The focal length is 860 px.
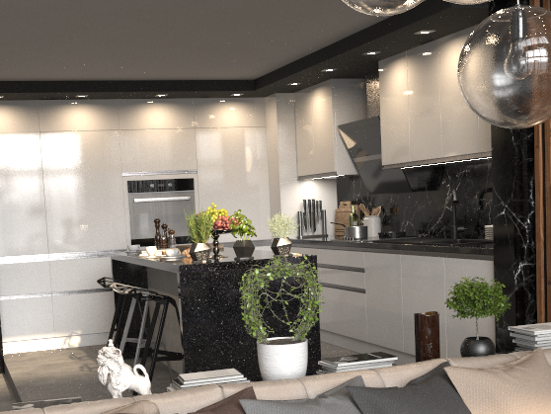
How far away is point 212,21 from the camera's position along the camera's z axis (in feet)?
18.3

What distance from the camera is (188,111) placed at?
332 inches

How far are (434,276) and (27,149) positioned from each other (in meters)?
4.02

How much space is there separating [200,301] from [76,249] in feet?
10.4

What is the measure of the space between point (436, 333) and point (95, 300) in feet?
16.0

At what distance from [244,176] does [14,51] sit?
9.93 feet

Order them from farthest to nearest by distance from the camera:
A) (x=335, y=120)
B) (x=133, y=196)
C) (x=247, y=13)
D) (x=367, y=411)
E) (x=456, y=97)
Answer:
(x=133, y=196) > (x=335, y=120) > (x=456, y=97) > (x=247, y=13) > (x=367, y=411)

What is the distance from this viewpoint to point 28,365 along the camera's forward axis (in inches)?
281

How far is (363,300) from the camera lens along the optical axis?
22.6 ft

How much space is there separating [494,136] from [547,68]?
11.8ft

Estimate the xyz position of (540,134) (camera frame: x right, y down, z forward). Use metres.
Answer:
(1.49, -0.40, 5.02)

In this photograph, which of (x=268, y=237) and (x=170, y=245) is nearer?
(x=170, y=245)

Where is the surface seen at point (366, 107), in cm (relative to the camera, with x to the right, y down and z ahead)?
(80, -87, 783)

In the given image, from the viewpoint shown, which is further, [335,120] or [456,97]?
[335,120]

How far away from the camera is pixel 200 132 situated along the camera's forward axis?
8478 millimetres

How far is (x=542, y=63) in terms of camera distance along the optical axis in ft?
5.53

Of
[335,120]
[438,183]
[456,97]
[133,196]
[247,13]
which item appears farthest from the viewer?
[133,196]

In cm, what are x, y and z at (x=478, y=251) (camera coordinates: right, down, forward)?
(125, 28, 540)

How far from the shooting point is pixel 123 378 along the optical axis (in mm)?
3313

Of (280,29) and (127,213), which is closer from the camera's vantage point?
(280,29)

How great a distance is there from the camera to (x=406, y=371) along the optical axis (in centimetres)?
342

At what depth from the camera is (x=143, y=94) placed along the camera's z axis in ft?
26.2

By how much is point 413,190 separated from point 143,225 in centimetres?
262
